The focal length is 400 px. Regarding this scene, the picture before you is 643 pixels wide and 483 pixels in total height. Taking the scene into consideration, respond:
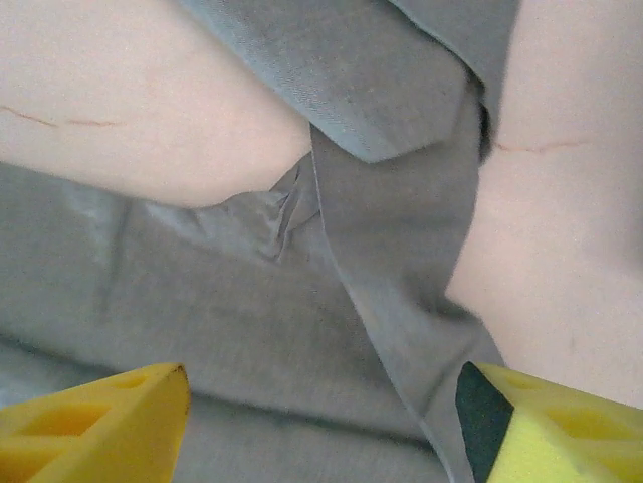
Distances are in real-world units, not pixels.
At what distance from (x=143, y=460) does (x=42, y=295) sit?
170mm

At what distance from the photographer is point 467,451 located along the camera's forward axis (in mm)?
90

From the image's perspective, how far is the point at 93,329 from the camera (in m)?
0.202

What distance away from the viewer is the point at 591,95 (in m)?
0.191

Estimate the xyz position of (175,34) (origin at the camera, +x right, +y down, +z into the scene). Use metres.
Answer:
(-0.071, -0.101, 0.191)

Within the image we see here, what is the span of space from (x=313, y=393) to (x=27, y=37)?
0.228 m

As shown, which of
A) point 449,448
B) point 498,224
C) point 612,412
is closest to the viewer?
point 612,412

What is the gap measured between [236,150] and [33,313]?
13.5cm

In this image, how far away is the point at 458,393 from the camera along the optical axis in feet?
0.309

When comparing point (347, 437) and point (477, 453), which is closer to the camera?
point (477, 453)

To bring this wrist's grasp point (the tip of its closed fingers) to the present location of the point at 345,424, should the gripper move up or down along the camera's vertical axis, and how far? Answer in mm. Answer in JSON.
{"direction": "down", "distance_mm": 61}

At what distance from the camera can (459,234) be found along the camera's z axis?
0.187 meters

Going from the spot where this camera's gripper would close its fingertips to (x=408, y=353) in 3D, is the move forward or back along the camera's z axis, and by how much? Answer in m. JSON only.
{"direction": "forward", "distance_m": 0.064}

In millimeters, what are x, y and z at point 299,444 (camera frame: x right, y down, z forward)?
(-10, 106, 206)

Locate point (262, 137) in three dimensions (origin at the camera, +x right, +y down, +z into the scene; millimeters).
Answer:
(-28, -51, 195)

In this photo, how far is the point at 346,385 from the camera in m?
0.203

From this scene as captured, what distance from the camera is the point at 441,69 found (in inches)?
6.65

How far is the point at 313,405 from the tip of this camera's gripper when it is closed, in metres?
0.122

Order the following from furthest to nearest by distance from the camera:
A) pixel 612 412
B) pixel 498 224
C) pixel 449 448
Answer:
pixel 498 224 → pixel 449 448 → pixel 612 412

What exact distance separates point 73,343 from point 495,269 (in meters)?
0.220

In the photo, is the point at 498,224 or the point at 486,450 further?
the point at 498,224

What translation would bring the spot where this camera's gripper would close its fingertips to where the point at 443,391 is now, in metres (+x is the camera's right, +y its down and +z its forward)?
(0.049, 0.027, 0.064)

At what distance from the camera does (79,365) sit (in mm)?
203

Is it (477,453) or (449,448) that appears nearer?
(477,453)

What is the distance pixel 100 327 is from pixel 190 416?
0.065 metres

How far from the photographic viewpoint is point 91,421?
72 mm

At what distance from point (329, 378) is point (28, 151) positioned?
19.1cm
